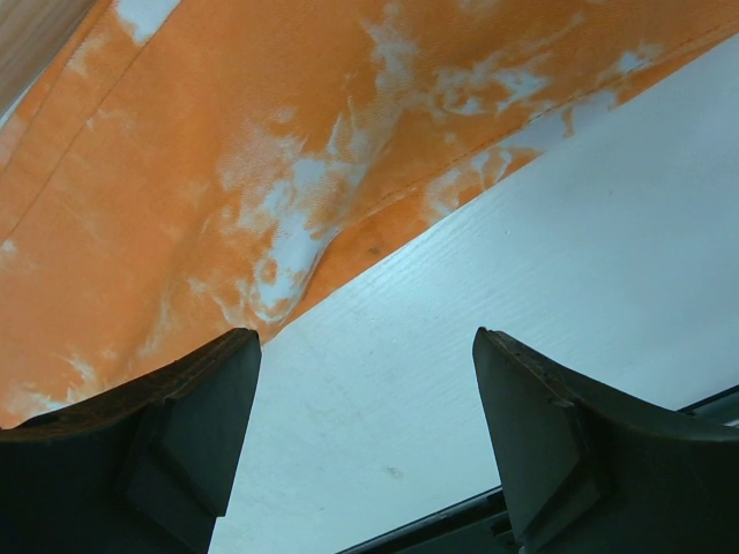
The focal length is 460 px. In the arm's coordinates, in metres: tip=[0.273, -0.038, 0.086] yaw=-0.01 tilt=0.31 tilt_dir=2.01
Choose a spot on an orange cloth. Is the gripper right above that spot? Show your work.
Orange cloth: pixel (209, 155)
Spot straight below the gripper: (383, 225)
Error right in the picture: about -0.078 m
Error up in the picture: about 0.031 m
Picture right, in the arm's axes = (cos(yaw), sin(yaw)) = (cos(-0.01), sin(-0.01)) = (1.000, -0.010)
Picture up, in the arm's axes = (-sin(yaw), cos(yaw)) = (0.010, 1.000)
Move = error right * picture right + error up * picture up = -0.078 * (1.000, -0.010) + 0.031 * (0.010, 1.000) = (-0.078, 0.032) m
Goal = tip + move = (0.273, -0.038) + (-0.078, 0.032) = (0.195, -0.006) m
Distance to move = sqrt((-0.078)^2 + 0.032^2) = 0.084 m
Lined up (within 0.02 m)? 0.084 >= 0.02, so no
